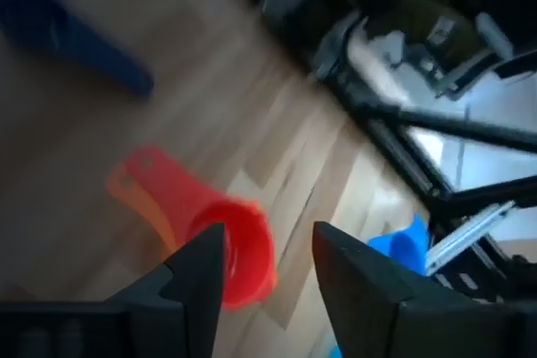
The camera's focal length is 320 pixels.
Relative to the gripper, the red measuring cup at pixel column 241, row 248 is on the left.
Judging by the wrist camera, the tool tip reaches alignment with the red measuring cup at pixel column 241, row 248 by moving down.
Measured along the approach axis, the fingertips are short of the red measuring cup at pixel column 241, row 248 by 141 mm.
